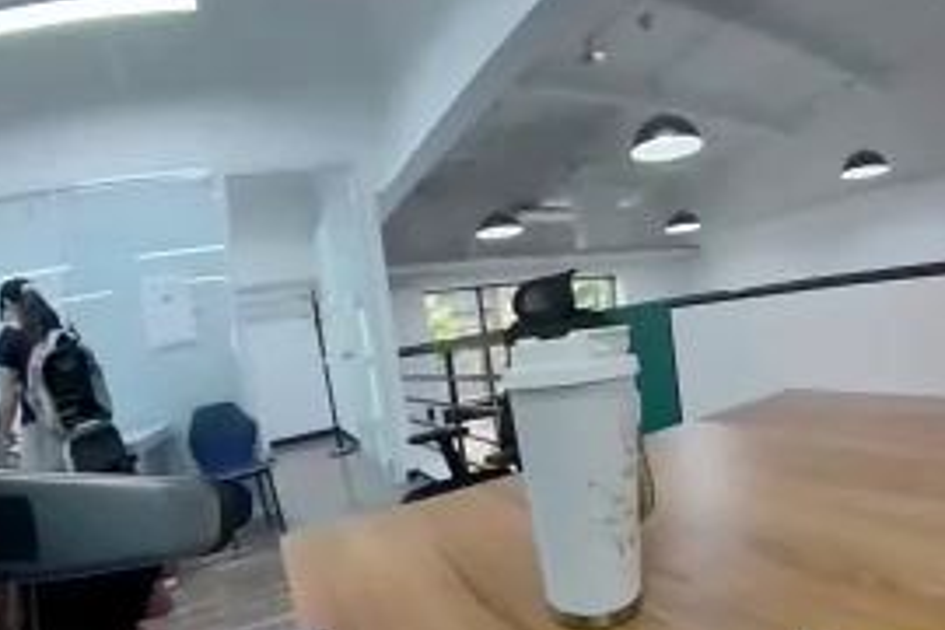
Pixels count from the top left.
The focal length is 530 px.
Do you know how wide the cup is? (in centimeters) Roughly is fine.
about 8 centimetres
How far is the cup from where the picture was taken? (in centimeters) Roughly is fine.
about 33 centimetres
